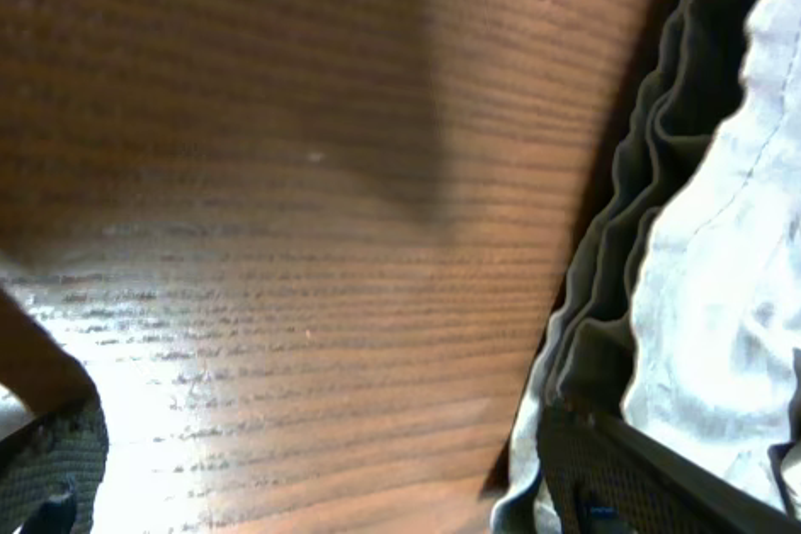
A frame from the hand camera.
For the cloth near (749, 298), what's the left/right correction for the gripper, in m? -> 0.126 metres to the right.
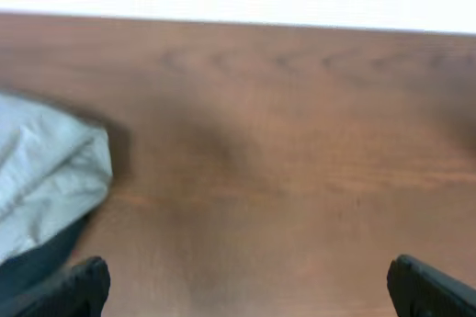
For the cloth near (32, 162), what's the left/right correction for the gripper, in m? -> 0.194 metres to the left.
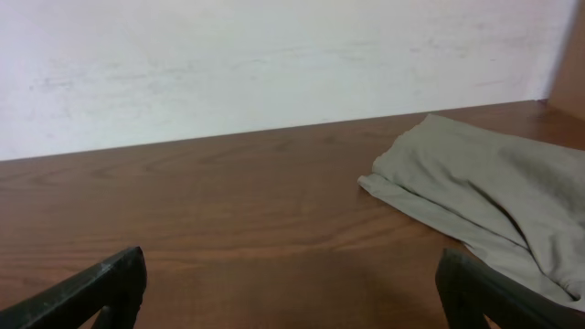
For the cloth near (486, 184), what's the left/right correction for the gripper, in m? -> 0.241 metres to the right.
